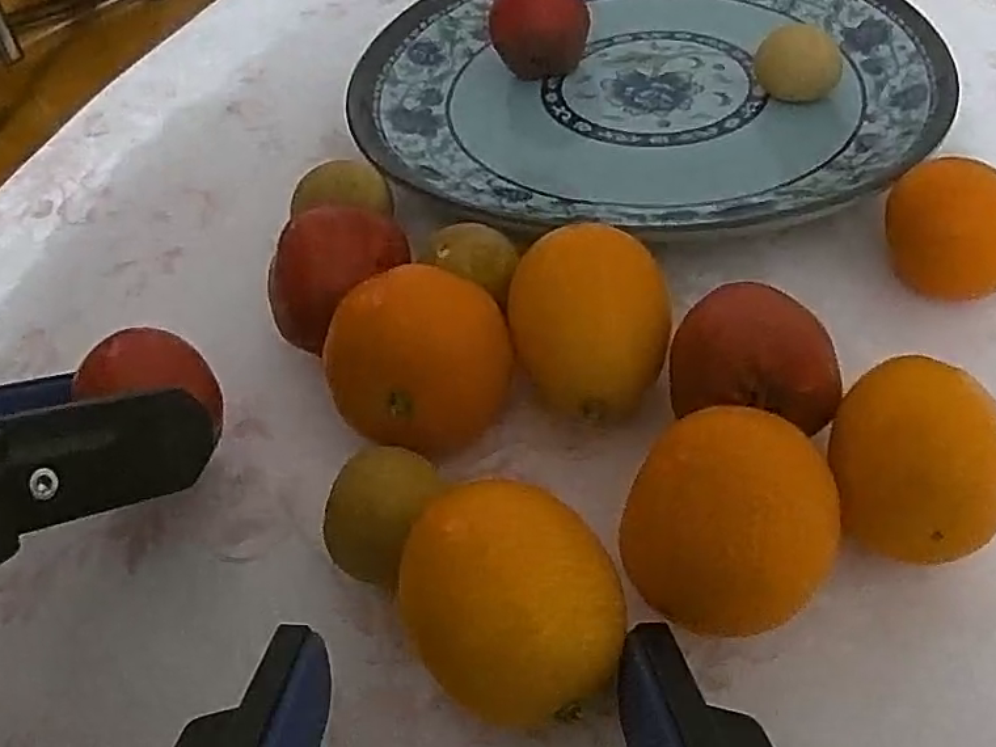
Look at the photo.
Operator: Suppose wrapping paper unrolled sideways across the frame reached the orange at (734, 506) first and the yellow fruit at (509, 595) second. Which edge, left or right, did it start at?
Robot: Right.
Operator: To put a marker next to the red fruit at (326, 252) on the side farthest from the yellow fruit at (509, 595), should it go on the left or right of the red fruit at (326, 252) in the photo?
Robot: Left.
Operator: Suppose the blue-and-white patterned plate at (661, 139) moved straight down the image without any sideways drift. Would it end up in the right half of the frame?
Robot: Yes.
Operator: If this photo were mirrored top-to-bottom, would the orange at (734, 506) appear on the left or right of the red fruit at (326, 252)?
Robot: Right.
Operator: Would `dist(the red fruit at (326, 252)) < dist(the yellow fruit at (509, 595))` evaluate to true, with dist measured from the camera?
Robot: No.
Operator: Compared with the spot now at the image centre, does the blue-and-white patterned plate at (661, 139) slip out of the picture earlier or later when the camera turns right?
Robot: Later.
